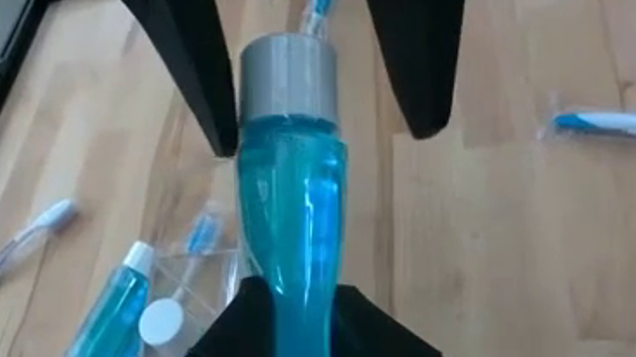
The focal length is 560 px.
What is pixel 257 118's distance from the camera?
0.11 m

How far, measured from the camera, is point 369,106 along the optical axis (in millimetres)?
407

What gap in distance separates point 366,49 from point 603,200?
0.20m

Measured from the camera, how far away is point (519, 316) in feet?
0.97

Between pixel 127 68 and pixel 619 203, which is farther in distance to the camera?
pixel 127 68

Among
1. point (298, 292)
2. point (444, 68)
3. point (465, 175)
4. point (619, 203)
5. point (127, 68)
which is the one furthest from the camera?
point (127, 68)

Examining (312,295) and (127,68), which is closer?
(312,295)

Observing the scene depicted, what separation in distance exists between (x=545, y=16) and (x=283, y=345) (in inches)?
14.65

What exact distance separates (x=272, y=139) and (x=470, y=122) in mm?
285

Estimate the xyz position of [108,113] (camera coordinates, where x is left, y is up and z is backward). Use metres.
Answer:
(0.191, 0.059, -0.493)

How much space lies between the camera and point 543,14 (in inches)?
16.04

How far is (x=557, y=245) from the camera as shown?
31.3cm

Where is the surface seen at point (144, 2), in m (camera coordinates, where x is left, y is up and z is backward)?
(0.039, 0.039, -0.124)

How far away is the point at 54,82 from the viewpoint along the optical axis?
55.0 cm

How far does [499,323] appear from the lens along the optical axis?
0.30 metres

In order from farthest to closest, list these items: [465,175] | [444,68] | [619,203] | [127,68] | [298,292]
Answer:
[127,68]
[465,175]
[619,203]
[444,68]
[298,292]

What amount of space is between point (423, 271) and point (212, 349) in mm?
263

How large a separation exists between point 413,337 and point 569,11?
1.239ft

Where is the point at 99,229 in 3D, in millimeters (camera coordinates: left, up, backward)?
(170, -40, -416)

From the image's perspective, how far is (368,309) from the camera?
0.305 feet

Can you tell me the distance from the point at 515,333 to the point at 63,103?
444 mm

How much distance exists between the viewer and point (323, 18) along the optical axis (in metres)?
0.47
